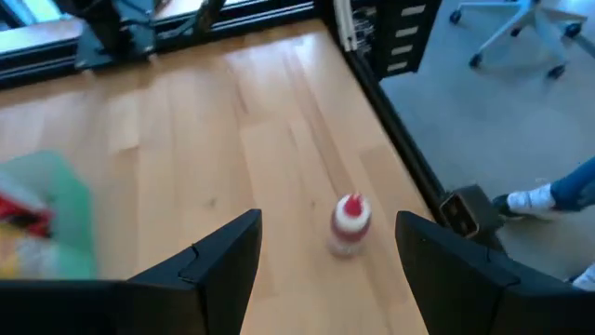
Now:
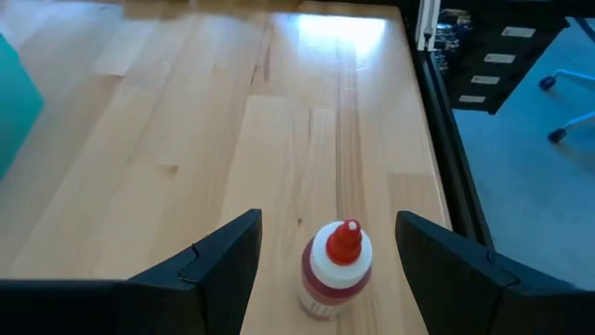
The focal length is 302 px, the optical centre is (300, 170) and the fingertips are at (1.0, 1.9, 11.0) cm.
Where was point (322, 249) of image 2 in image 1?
[343, 212]
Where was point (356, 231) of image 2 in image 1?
[359, 196]
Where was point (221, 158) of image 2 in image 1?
[242, 182]
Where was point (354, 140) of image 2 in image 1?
[326, 136]
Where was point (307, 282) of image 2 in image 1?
[335, 236]
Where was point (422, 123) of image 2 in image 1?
[368, 108]
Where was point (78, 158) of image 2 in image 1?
[140, 219]
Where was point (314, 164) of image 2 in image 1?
[306, 163]
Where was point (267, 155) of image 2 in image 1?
[272, 168]
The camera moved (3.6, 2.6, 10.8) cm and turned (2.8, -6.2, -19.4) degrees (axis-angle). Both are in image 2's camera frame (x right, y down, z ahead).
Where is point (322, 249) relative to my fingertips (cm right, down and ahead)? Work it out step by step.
Match in image 1: (343, 212)
Lens distortion: small
Without the rotation = (343, 212) rotated by (-2.8, 6.2, 19.4) degrees = (357, 246)
Disparity in x = 357 - 322 = 35 px
Pixels from centre = 357 - 300 = 57 px
Depth = (focal length · move right - pixels from centre · move ahead) / disparity = (302 · 3.6 - 57 · 10.8) / 35 = (1087.2 - 615.6) / 35 = 471.6 / 35 = 13.5 cm
Right of the camera = (x - centre x) · depth / focal length = (322 - 300) · 13.5 / 302 = 1.0 cm
Down from the camera = (y - centre y) · depth / focal length = (249 - 170) · 13.5 / 302 = 3.5 cm
Offset = (right, down, depth) - fingertips = (1.0, 3.5, 13.5) - (1.0, 1.9, 11.0) = (0.0, 1.6, 2.5) cm
Would the fingertips close on that exact spot? no
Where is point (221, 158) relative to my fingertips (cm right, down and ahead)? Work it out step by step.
Match in image 1: (242, 182)
Lens distortion: small
Without the rotation = (242, 182) rotated by (-2.8, 6.2, 19.4) degrees = (272, 182)
Disparity in x = 272 - 221 = 51 px
Pixels from centre = 272 - 300 = -28 px
Depth = (focal length · move right - pixels from centre · move ahead) / disparity = (302 · 3.6 - (-28) · 10.8) / 51 = (1087.2 - (-302.4)) / 51 = 1389.6 / 51 = 27.2 cm
Right of the camera = (x - centre x) · depth / focal length = (221 - 300) · 27.2 / 302 = -7.1 cm
Down from the camera = (y - centre y) · depth / focal length = (158 - 170) · 27.2 / 302 = -1.1 cm
Offset = (right, down, depth) - fingertips = (-7.1, -1.1, 27.2) - (1.0, 1.9, 11.0) = (-8.1, -3.0, 16.2) cm
Would the fingertips close on that exact spot? no
